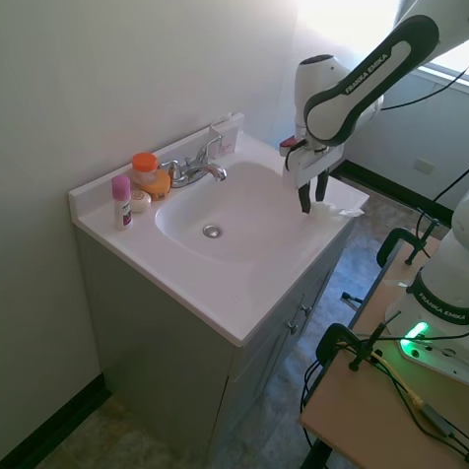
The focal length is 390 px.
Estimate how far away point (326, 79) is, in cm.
75.8
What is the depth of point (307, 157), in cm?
84.6
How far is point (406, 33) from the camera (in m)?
0.569
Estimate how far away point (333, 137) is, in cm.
69.9
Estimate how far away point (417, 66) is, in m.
0.597
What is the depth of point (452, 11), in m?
0.545
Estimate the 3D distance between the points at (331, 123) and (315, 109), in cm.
3.9
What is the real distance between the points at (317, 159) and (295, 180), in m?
0.087
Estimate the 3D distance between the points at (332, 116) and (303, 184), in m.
0.231
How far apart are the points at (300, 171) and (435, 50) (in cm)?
33.8
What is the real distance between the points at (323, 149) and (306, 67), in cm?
18.0
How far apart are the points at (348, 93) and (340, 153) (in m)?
0.306
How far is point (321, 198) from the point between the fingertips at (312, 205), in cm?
3.2
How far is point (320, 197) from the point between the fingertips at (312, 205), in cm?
3.2
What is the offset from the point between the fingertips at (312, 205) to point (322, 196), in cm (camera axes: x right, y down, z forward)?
2.6, -2.3, 0.3
